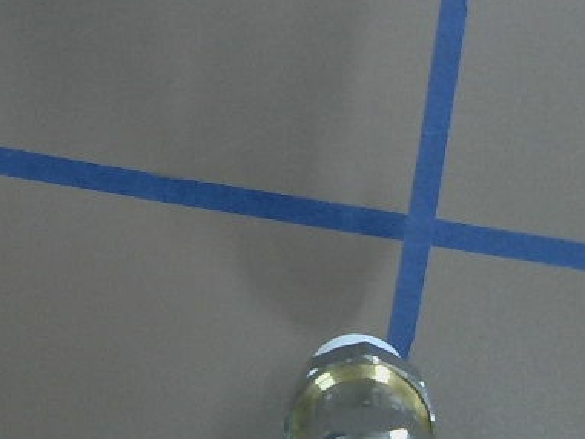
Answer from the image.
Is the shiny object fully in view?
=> No, it is cut off by the bottom edge of the photo.
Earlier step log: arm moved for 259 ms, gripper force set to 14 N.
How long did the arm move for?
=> 259 ms
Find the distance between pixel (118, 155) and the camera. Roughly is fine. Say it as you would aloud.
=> Ten inches.
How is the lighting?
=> Rather dim
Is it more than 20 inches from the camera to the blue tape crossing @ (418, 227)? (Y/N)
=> N.
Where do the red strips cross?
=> The strips are blue, and they cross right of centre
